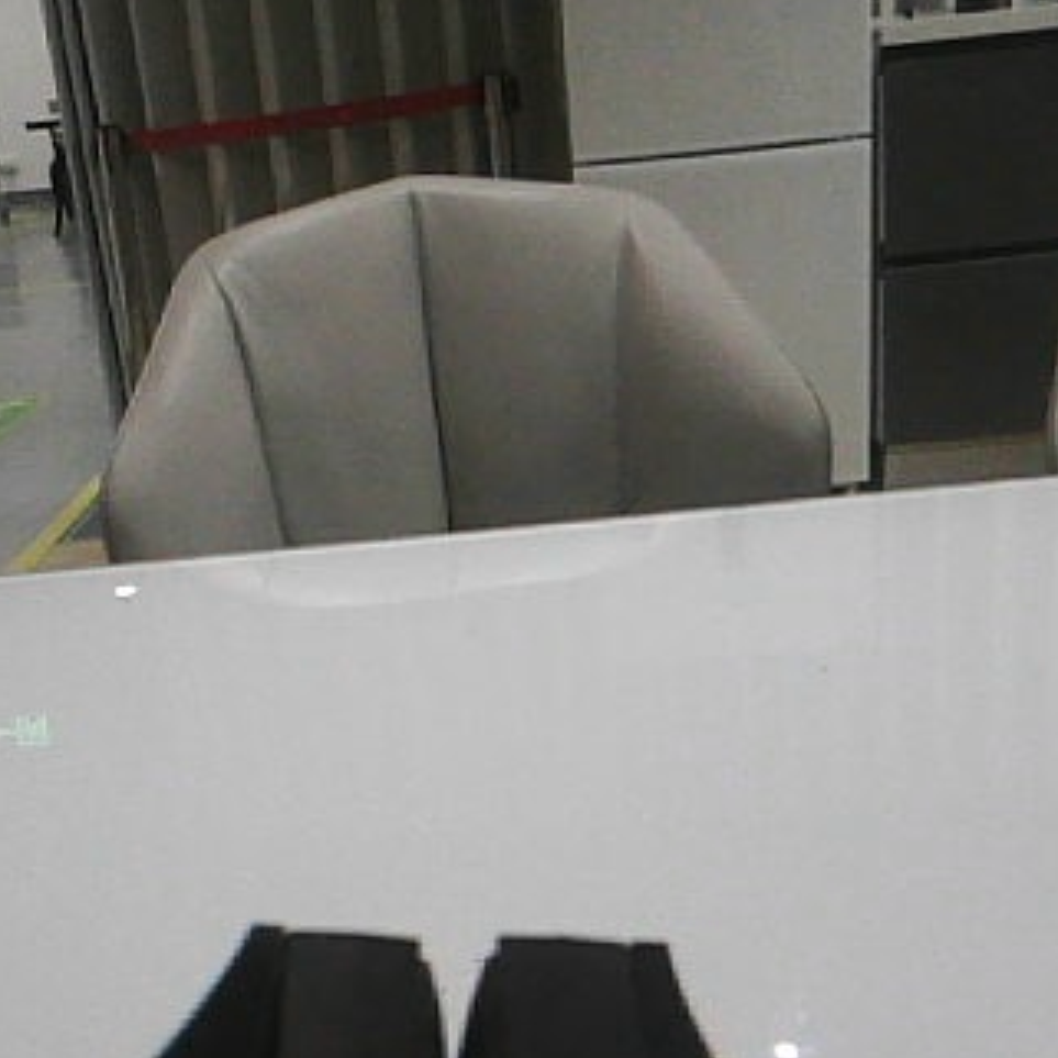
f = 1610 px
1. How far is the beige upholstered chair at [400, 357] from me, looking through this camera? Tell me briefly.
116.6 cm or so.
